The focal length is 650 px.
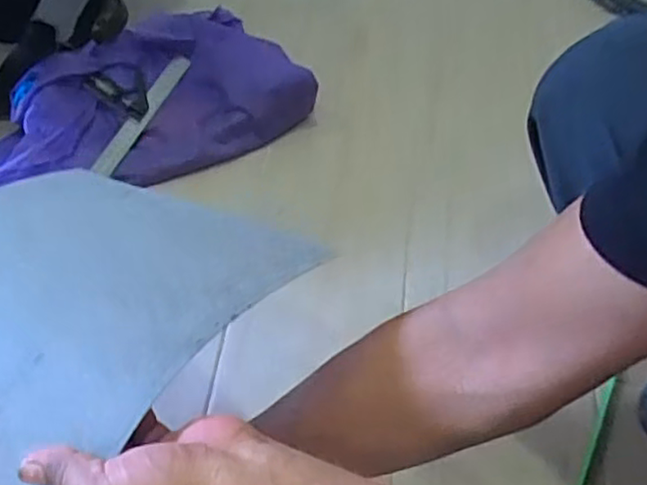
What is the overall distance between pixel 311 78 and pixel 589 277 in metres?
0.670

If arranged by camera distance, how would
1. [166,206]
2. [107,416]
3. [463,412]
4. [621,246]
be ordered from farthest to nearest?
[166,206]
[463,412]
[107,416]
[621,246]

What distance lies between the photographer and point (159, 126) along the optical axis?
88.1 cm

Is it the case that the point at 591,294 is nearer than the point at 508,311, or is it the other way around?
the point at 591,294

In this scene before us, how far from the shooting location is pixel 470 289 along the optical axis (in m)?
0.384

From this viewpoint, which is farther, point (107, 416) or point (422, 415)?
point (422, 415)

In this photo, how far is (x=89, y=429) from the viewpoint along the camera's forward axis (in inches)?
13.40

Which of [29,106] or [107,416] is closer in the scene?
[107,416]

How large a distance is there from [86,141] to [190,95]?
15.7 centimetres

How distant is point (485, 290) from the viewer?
0.373 meters

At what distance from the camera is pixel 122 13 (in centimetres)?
103.2

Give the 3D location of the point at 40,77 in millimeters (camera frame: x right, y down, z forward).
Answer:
(-383, -225, 848)

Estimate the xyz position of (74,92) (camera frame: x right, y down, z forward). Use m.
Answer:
(-0.335, -0.202, 0.849)

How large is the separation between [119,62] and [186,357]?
2.163ft

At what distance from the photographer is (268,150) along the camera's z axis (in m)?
0.943

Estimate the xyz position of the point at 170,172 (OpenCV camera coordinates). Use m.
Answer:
(-0.212, -0.095, 0.882)

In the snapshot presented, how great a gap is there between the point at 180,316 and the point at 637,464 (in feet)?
1.762

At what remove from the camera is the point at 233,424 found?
13.18 inches

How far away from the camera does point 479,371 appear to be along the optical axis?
369 millimetres

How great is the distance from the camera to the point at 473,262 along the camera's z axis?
2.752ft

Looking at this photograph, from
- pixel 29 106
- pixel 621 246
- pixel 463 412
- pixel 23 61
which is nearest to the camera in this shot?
pixel 621 246

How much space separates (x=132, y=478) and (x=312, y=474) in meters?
0.087

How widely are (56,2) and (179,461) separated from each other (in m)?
0.797
